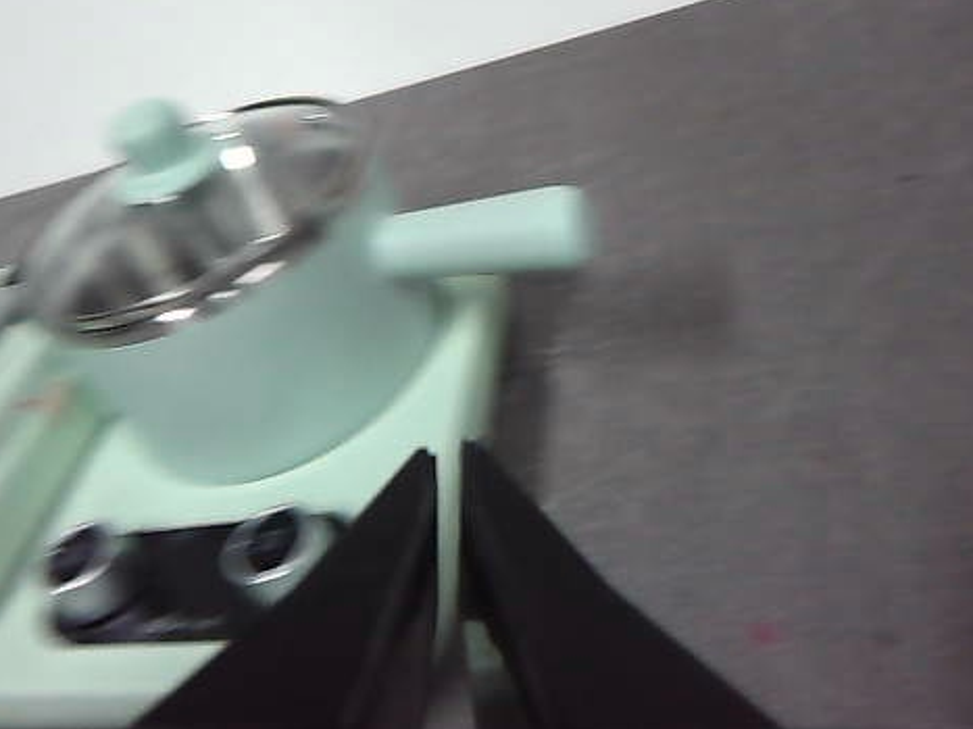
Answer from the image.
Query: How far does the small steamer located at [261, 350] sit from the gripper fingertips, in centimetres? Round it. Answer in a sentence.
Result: The small steamer located at [261, 350] lies roughly 24 cm from the fingertips.
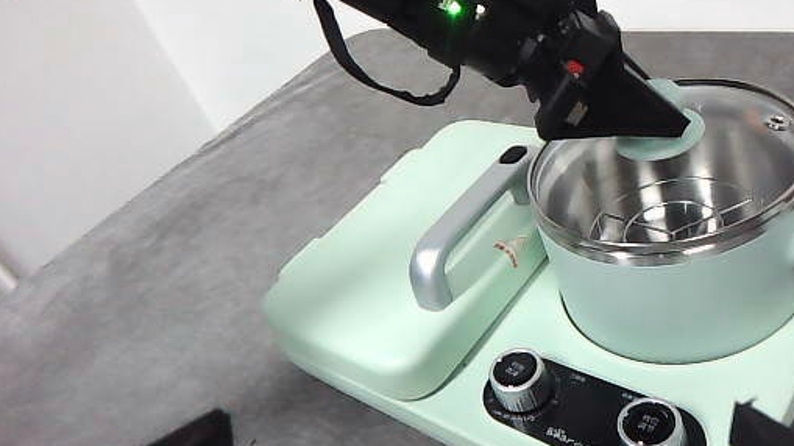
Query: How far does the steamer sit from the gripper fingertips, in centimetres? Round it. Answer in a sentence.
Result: The steamer lies roughly 26 cm from the fingertips.
